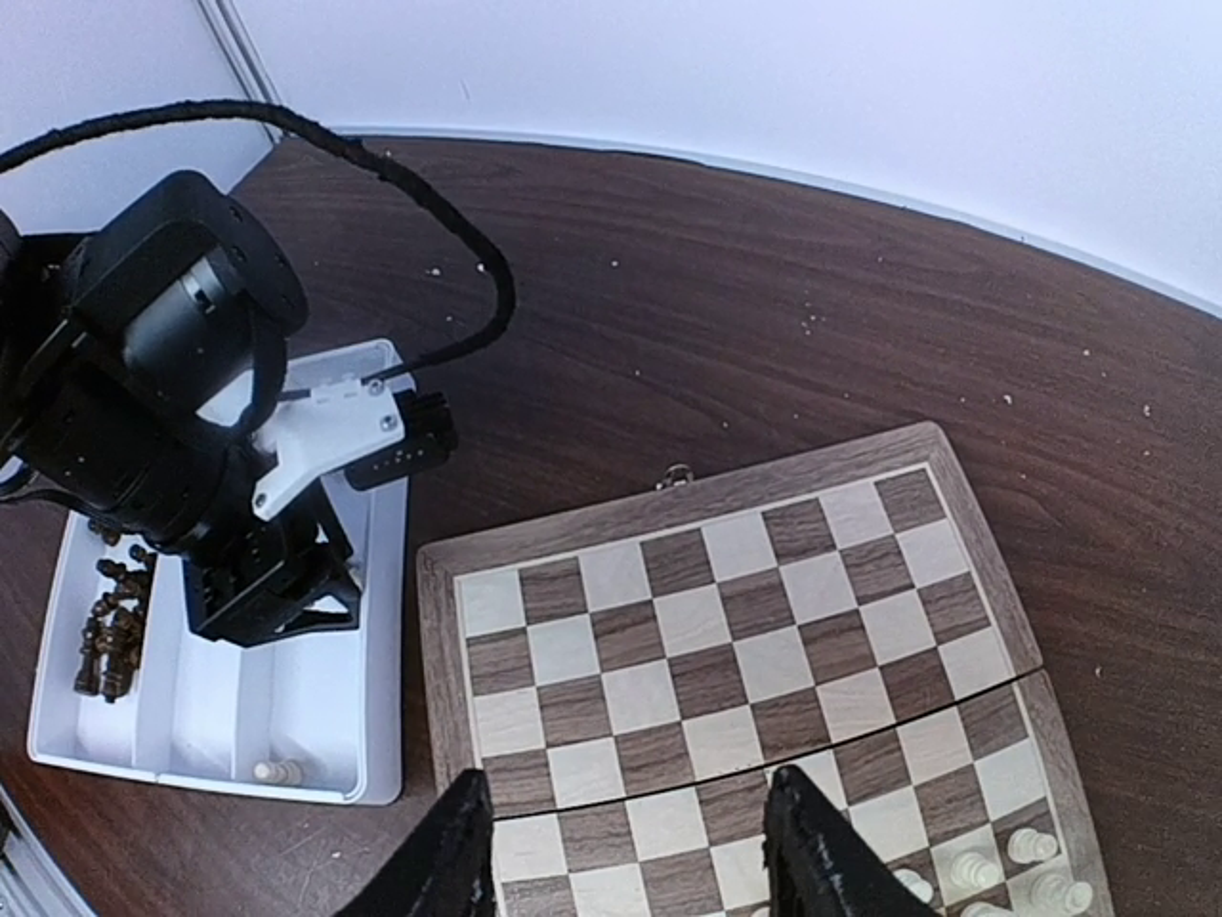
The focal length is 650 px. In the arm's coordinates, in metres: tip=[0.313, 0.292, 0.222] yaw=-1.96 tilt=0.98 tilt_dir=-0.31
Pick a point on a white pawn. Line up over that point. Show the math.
White pawn: at (1028, 845)
Spot straight below the gripper: (688, 810)
Error right in the image ≈ 0.148 m
Error up in the image ≈ -0.038 m
Image right, in the arm's axes = (cos(yaw), sin(yaw)) = (cos(-1.96), sin(-1.96)) = (-0.379, -0.925)
Image up, in the arm's axes = (-sin(yaw), cos(yaw)) = (0.925, -0.379)
Move = error right × image right + error up × image up = 0.148 × (-0.379, -0.925) + (-0.038) × (0.925, -0.379) = (-0.091, -0.122) m
Goal = tip + move = (0.313, 0.292) + (-0.091, -0.122) = (0.222, 0.170) m
Length of the move = √((-0.091)² + (-0.122)²) = 0.152 m
Already lined up (within 0.02 m)? 0.152 ≥ 0.02, so no
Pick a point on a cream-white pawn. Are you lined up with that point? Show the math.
Cream-white pawn: at (974, 870)
Spot straight below the gripper: (688, 810)
Error right in the image ≈ 0.125 m
Error up in the image ≈ -0.044 m
Image right, in the arm's axes = (cos(yaw), sin(yaw)) = (cos(-1.96), sin(-1.96)) = (-0.379, -0.925)
Image up, in the arm's axes = (-sin(yaw), cos(yaw)) = (0.925, -0.379)
Move = error right × image right + error up × image up = 0.125 × (-0.379, -0.925) + (-0.044) × (0.925, -0.379) = (-0.088, -0.099) m
Goal = tip + move = (0.313, 0.292) + (-0.088, -0.099) = (0.225, 0.193) m
Length of the move = √((-0.088)² + (-0.099)²) = 0.132 m
Lined up (within 0.02 m)? 0.132 ≥ 0.02, so no
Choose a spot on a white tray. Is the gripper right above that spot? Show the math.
White tray: at (210, 707)
Spot straight below the gripper: (688, 810)
Error right in the image ≈ -0.276 m
Error up in the image ≈ 0.040 m
Image right, in the arm's axes = (cos(yaw), sin(yaw)) = (cos(-1.96), sin(-1.96)) = (-0.379, -0.925)
Image up, in the arm's axes = (-sin(yaw), cos(yaw)) = (0.925, -0.379)
Move = error right × image right + error up × image up = -0.276 × (-0.379, -0.925) + 0.040 × (0.925, -0.379) = (0.142, 0.240) m
Goal = tip + move = (0.313, 0.292) + (0.142, 0.240) = (0.455, 0.532) m
Length of the move = √(0.142² + 0.240²) = 0.279 m
Lined up (within 0.02 m)? 0.279 ≥ 0.02, so no
